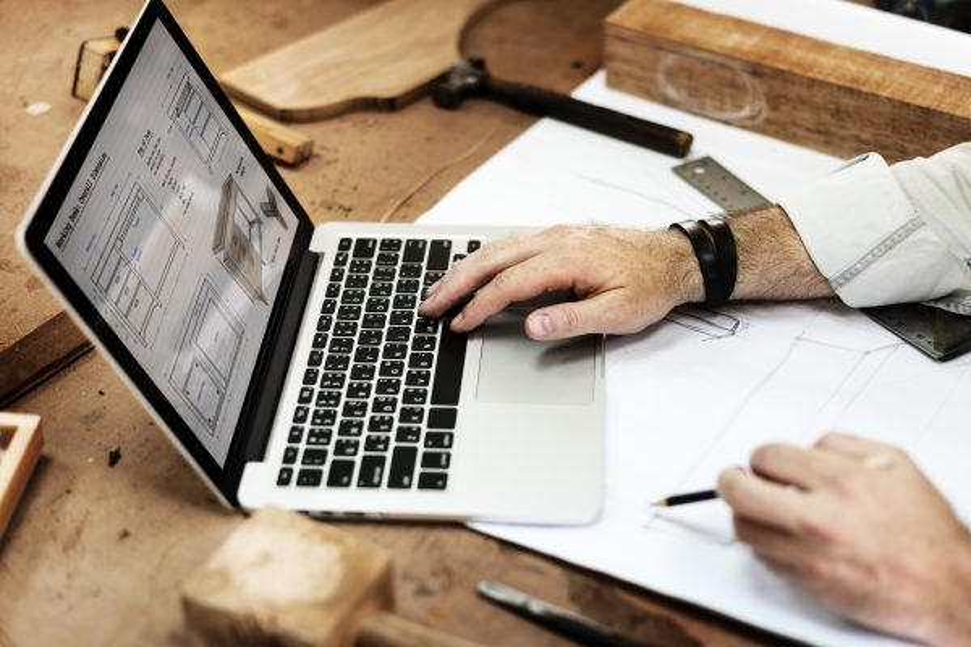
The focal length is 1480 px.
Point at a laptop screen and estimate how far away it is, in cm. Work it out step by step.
Position in the image: (177, 238)
Edge pixels: (154, 21), (219, 465)
Apparent size = sqrt((219 - 154)^2 + (465 - 21)^2) = 449 px
Real size: about 32.4 cm
Distance = focal length * real size / apparent size = 1480 * 32.4 / 449 = 106.8 cm
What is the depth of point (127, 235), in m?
1.017
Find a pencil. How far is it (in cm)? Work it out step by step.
Position in the image: (685, 498)
Edge pixels: (651, 503), (717, 492)
Apparent size = sqrt((717 - 651)^2 + (503 - 492)^2) = 67 px
Real size: about 4.7 cm
Distance = focal length * real size / apparent size = 1480 * 4.7 / 67 = 103.8 cm
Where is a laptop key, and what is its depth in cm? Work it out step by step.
Position in the image: (449, 367)
Edge pixels: (444, 403), (450, 329)
Apparent size = sqrt((450 - 444)^2 + (403 - 329)^2) = 74 px
Real size: about 5.7 cm
Distance = focal length * real size / apparent size = 1480 * 5.7 / 74 = 114.0 cm
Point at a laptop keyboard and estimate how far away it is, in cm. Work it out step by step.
Position in the image: (377, 374)
Edge pixels: (358, 484), (407, 238)
Apparent size = sqrt((407 - 358)^2 + (484 - 238)^2) = 251 px
Real size: about 19.0 cm
Distance = focal length * real size / apparent size = 1480 * 19.0 / 251 = 112.0 cm
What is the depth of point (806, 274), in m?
1.211
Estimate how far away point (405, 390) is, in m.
1.111
